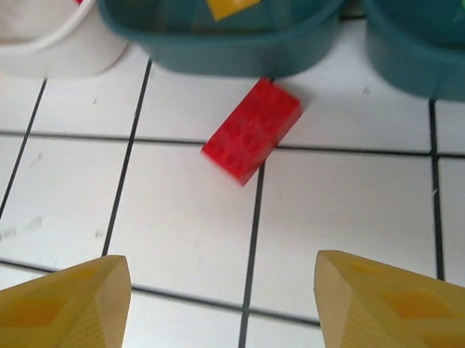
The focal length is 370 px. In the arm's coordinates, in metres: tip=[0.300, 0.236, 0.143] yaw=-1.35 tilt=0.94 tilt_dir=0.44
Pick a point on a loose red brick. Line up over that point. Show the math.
Loose red brick: at (251, 130)
Where the gripper would land: (285, 294)
Gap right in the picture: about -0.009 m
Gap up in the picture: about 0.093 m
Picture right, in the arm's axes = (cos(yaw), sin(yaw)) = (cos(-1.35), sin(-1.35)) = (0.219, -0.976)
Picture up, in the arm's axes = (-sin(yaw), cos(yaw)) = (0.976, 0.219)
Move = gap right * picture right + gap up * picture up = -0.009 * (0.219, -0.976) + 0.093 * (0.976, 0.219) = (0.089, 0.029) m
Goal = tip + move = (0.300, 0.236) + (0.089, 0.029) = (0.389, 0.265) m
Length of the move = sqrt(0.089^2 + 0.029^2) = 0.094 m
Lined up before moving (within 0.02 m)? 0.094 >= 0.02, so no
